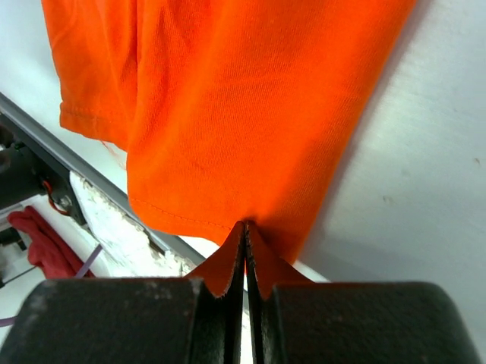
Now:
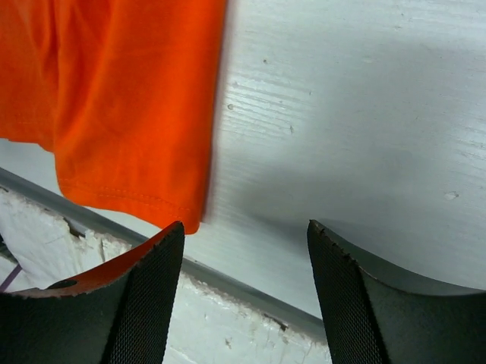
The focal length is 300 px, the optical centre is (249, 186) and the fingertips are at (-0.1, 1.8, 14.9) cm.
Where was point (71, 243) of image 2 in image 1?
[151, 257]
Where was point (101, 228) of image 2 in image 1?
[181, 251]
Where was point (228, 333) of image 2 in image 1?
out of view
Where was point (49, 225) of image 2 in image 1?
[130, 233]
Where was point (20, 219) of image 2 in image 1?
[103, 217]
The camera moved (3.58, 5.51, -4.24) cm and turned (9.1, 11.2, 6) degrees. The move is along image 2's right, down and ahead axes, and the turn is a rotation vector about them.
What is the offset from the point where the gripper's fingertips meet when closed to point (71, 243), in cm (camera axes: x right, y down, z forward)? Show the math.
Same point in image 1: (151, 257)
Lens distortion: small
Without the rotation = (151, 257) rotated by (-9.1, -11.2, -6) degrees = (85, 334)
Shift in y = 334 - 243 = 91 px
Pixels from centre = 334 - 186 = 148 px
Depth = (focal length · move down - pixels from centre · move ahead) / shift = (300 · 5.51 - 148 · (-4.24)) / 91 = (1653 - (-627.52)) / 91 = 2280.52 / 91 = 25.1 cm
Right of the camera = (x - centre x) · depth / focal length = (71 - 249) · 25.1 / 300 = -14.9 cm
Down from the camera = (y - centre y) · depth / focal length = (243 - 186) · 25.1 / 300 = 4.8 cm
From the fingertips = (right, down, depth) - fingertips = (-14.9, 4.8, 25.1) - (-0.1, 1.8, 14.9) = (-14.8, 3.0, 10.2) cm
If I closed now, would that point be between the fingertips? no
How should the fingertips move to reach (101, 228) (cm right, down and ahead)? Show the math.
Same point in image 1: (181, 251)
Lens distortion: small
Without the rotation = (181, 251) rotated by (-9.1, -11.2, -6) degrees = (121, 321)
Shift in y = 321 - 228 = 93 px
Pixels from centre = 321 - 186 = 135 px
Depth = (focal length · move down - pixels from centre · move ahead) / shift = (300 · 5.51 - 135 · (-4.24)) / 93 = (1653 - (-572.4)) / 93 = 2225.4 / 93 = 23.9 cm
Right of the camera = (x - centre x) · depth / focal length = (101 - 249) · 23.9 / 300 = -11.8 cm
Down from the camera = (y - centre y) · depth / focal length = (228 - 186) · 23.9 / 300 = 3.3 cm
From the fingertips = (right, down, depth) - fingertips = (-11.8, 3.3, 23.9) - (-0.1, 1.8, 14.9) = (-11.7, 1.5, 9.0) cm
If I closed now, would that point be between the fingertips? no
